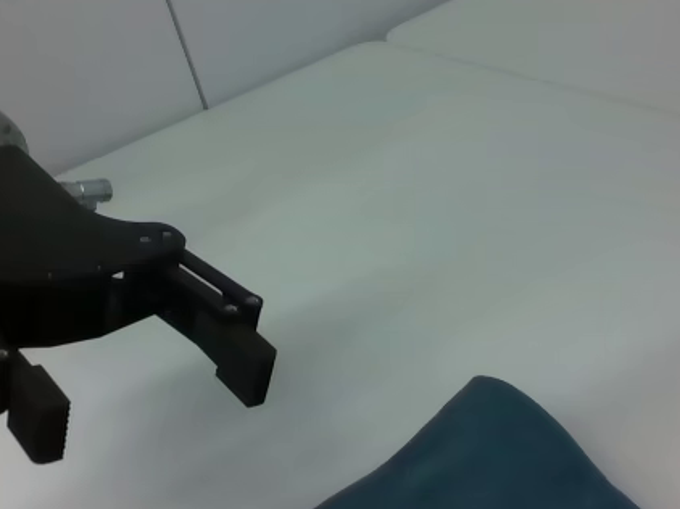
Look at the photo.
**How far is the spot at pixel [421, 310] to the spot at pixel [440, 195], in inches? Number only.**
5

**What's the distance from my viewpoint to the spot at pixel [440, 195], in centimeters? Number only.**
62

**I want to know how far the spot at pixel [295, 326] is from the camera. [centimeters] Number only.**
53

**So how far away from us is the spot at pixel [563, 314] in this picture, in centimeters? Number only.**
47

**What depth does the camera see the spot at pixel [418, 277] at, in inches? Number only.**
21

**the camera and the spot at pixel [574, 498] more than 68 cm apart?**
no

